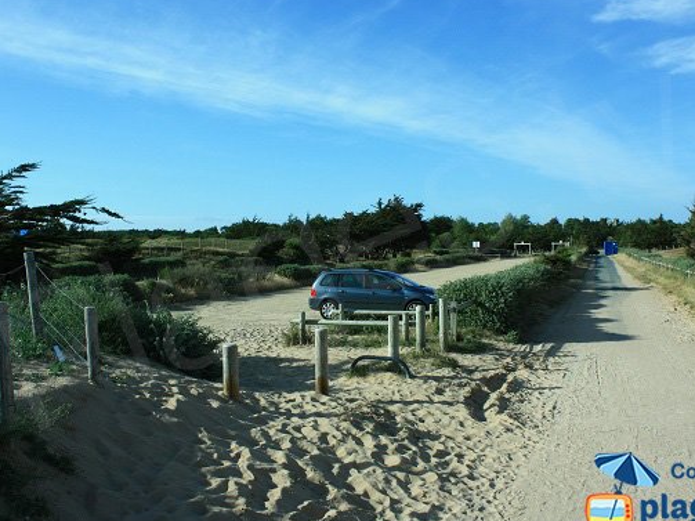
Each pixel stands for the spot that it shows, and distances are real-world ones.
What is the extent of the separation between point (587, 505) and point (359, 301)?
13012 mm

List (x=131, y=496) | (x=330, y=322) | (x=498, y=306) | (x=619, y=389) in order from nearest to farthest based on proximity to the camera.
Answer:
(x=131, y=496) → (x=619, y=389) → (x=330, y=322) → (x=498, y=306)

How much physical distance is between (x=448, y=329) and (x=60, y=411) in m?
9.28

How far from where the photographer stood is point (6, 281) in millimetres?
11600

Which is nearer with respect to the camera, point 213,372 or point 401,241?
point 213,372

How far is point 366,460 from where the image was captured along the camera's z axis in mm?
6535

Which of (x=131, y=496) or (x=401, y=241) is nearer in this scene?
(x=131, y=496)

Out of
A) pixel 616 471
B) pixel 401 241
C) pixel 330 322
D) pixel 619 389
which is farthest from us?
pixel 401 241

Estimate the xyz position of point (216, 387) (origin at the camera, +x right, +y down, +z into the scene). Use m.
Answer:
(-1.64, 1.60, 8.49)

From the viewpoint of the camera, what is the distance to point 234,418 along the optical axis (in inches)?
288

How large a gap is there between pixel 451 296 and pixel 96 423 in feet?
38.3

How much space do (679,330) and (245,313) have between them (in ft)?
41.4

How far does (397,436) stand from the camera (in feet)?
24.3

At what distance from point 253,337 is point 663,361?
8.70 metres

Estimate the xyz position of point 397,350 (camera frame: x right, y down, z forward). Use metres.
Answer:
(0.82, 1.48, 11.03)

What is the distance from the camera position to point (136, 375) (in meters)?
8.01

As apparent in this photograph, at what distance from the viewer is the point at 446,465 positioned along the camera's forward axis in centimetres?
679

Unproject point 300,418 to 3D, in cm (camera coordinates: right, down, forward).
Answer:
(-53, 180, 768)

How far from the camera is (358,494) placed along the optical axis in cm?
583

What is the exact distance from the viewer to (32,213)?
11.7 meters

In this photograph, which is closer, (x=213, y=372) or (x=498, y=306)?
(x=213, y=372)

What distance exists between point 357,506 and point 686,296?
23917 millimetres

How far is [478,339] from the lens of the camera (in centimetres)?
1494
